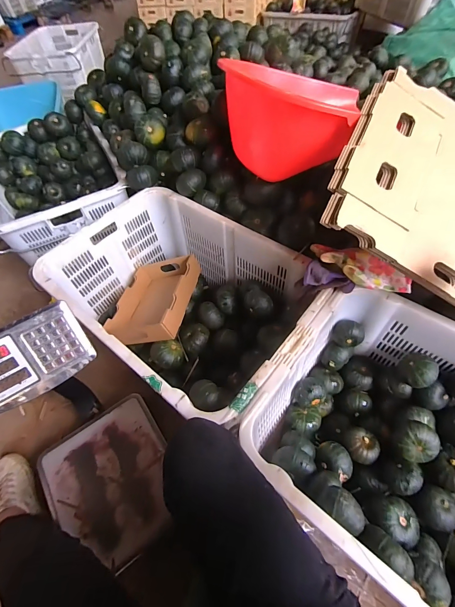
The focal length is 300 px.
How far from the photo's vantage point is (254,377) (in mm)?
568

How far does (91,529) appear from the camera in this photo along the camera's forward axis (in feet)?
2.11

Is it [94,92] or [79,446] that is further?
[94,92]

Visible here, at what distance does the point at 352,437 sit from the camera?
0.70 meters

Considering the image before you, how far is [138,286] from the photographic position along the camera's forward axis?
0.99 meters

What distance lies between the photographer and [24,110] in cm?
145.1

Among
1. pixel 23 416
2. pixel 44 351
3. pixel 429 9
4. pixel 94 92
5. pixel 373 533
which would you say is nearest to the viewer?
pixel 373 533

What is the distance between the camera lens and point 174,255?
1.11m

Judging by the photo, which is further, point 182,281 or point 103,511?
point 182,281

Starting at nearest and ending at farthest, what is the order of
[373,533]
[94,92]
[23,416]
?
[373,533] → [23,416] → [94,92]

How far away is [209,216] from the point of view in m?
0.86

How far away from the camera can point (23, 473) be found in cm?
73.9

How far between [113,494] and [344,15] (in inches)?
101.44

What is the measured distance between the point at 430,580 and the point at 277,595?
1.029ft

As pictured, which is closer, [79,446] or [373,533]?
[373,533]

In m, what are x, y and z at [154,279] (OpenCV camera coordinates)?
(-0.252, -0.084, 1.029)

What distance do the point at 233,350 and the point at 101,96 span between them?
1127 millimetres

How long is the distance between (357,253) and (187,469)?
53.5 cm

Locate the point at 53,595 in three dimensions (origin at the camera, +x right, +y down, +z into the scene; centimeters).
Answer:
(-25.9, 43.4, 44.3)

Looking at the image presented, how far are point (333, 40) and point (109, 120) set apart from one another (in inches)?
58.42

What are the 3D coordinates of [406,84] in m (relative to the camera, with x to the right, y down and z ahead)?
(0.358, -0.438, 0.594)

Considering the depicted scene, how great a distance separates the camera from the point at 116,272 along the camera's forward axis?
984 millimetres

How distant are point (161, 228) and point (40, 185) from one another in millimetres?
552
